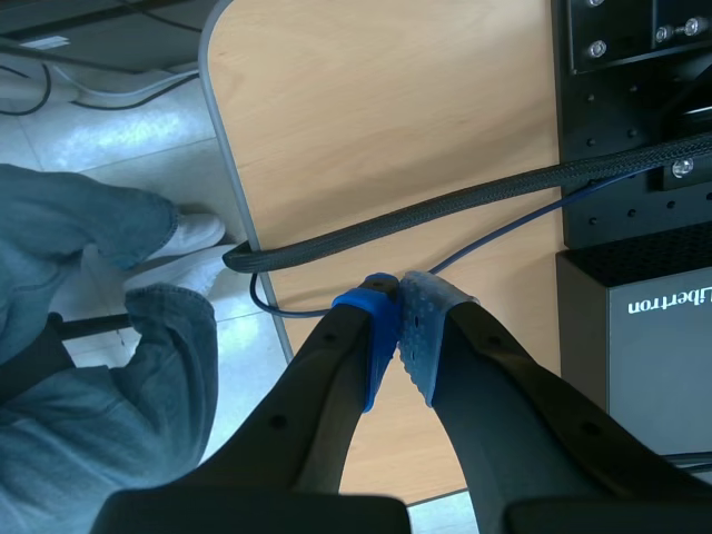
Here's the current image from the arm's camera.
### How far off is the spot at (532, 350) from whoever took this picture? [mm]
~380 mm

### How far away from the viewer does the spot at (374, 234) sit? [mm]
~308 mm

### distance from camera to the spot at (613, 349)? [mm]
~296 mm

### Quick one: depth of the spot at (615, 323)? [mm]
~288 mm

